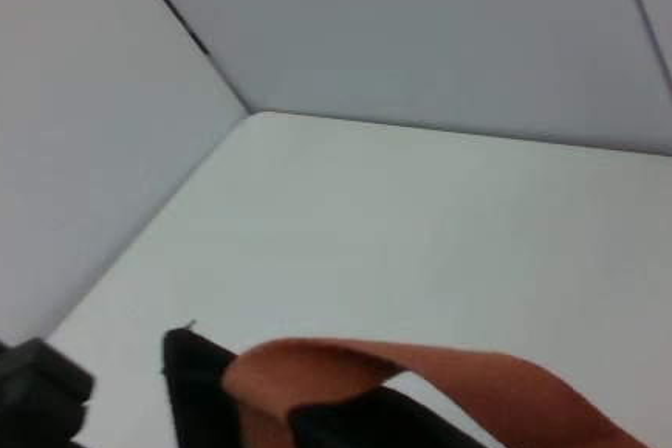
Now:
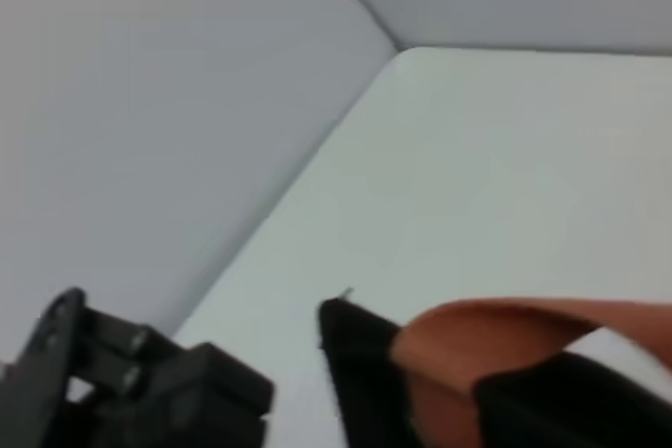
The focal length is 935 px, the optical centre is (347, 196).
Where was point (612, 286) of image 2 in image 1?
[425, 334]
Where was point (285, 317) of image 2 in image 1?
[124, 365]
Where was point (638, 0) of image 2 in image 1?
[459, 81]
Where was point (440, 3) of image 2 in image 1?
[288, 72]
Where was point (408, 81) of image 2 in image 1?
[256, 142]
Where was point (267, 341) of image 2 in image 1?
[103, 389]
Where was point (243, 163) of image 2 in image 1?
[91, 214]
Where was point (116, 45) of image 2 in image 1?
out of view
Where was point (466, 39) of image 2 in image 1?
[312, 107]
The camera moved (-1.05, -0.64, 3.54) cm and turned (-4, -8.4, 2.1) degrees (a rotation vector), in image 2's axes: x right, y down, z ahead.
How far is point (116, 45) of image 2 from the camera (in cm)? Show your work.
In image 1: out of view, so can't triangulate
Depth ≈ 62.5 cm
